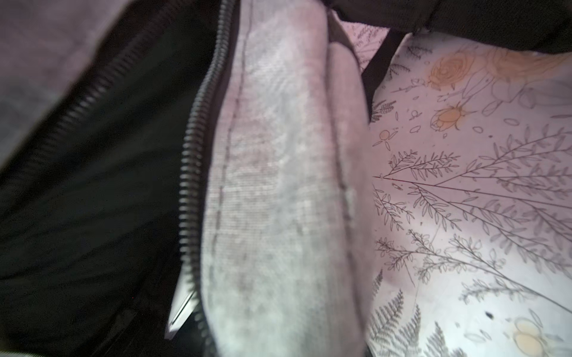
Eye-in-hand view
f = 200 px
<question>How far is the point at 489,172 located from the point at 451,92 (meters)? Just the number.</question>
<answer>0.065</answer>
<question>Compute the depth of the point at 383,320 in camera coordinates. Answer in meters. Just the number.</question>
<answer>0.070</answer>
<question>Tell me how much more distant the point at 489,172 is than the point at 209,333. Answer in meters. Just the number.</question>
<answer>0.072</answer>
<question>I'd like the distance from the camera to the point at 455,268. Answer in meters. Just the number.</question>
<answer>0.133</answer>
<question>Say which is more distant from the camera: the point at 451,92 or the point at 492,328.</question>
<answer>point at 451,92</answer>
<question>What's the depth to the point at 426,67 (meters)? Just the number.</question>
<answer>0.175</answer>
